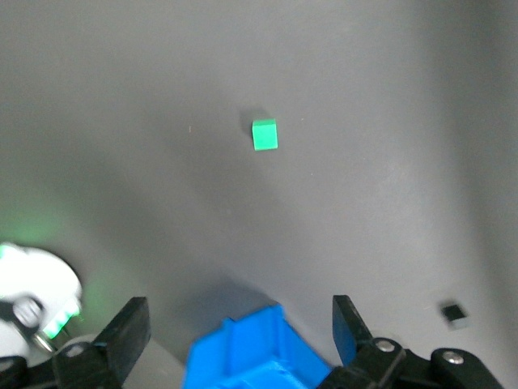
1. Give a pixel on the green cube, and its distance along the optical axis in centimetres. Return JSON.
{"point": [265, 134], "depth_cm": 48.5}
